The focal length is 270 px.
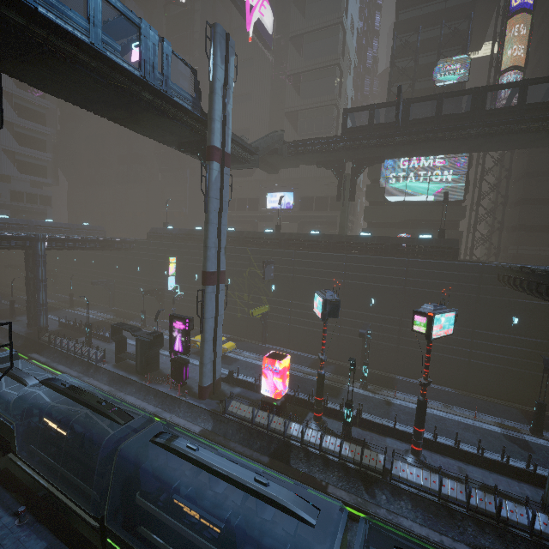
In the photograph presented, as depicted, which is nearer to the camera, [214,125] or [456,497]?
[456,497]

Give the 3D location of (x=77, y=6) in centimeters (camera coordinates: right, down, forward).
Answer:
(-4886, -6653, 6812)

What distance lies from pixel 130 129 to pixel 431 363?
32.9 m

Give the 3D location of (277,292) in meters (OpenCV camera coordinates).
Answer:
(0.37, 2.27, 33.75)

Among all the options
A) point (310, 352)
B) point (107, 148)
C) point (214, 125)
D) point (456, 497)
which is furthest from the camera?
point (107, 148)

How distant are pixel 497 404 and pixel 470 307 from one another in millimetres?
8421

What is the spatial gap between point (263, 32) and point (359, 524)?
5970cm

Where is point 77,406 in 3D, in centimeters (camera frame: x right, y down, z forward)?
(-1002, 670, 1398)

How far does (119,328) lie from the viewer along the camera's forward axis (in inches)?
1035

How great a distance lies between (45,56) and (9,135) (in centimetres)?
6952

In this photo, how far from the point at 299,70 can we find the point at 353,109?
24256 mm

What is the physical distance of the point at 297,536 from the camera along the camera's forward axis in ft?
28.5

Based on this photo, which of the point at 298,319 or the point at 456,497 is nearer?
the point at 456,497

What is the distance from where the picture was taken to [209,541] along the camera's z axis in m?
10.1

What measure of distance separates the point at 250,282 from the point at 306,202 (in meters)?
19.8

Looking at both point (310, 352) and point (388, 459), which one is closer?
point (388, 459)

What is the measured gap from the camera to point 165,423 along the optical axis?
1992 cm

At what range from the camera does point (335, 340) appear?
30.9m

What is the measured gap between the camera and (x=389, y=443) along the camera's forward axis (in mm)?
18047

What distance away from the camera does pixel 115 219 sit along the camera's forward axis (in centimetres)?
6912

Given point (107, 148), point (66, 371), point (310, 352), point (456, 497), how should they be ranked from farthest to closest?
point (107, 148) > point (310, 352) > point (66, 371) > point (456, 497)

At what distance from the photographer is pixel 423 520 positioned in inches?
541

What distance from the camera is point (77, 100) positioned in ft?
53.1
